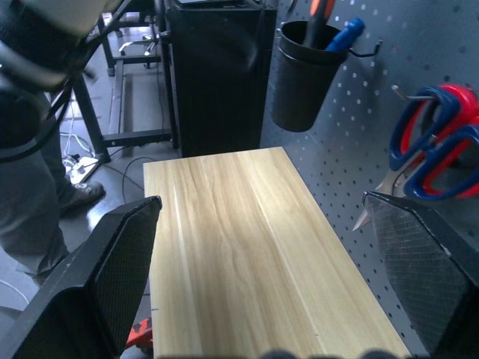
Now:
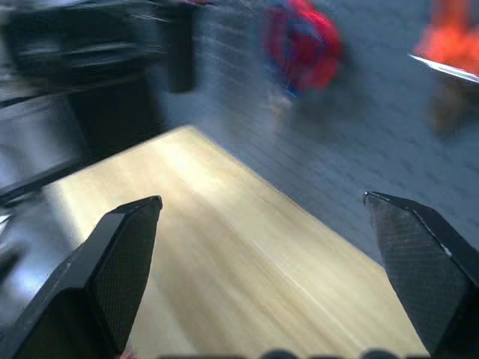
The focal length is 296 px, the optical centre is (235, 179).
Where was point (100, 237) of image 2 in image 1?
on the gripper
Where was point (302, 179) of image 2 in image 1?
[379, 260]
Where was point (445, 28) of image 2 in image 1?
out of view
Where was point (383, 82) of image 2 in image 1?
out of view
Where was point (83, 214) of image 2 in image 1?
hidden
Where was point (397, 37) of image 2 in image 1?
out of view
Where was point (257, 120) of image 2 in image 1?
[353, 177]
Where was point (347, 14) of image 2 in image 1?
out of view
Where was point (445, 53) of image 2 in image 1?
out of view
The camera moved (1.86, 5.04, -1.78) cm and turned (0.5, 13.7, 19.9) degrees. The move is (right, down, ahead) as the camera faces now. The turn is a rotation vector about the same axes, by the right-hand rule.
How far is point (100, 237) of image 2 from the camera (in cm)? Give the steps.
In image 1: it moves with the camera, so can't triangulate
Depth ≈ 7.2 cm
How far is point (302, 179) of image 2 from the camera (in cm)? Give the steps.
In image 1: (379, 260)
Lens distortion: small
Without the rotation = (379, 260) rotated by (-0.5, -13.7, -19.9) degrees = (318, 218)
Shift in y = 218 - 179 = 39 px
Pixels from centre = 218 - 179 = 39 px
Depth = (focal length × move down - pixels from centre × move ahead) / shift = (296 × 5.04 - 39 × (-1.78)) / 39 = (1491.84 - (-69.42)) / 39 = 1561.26 / 39 = 40.0 cm
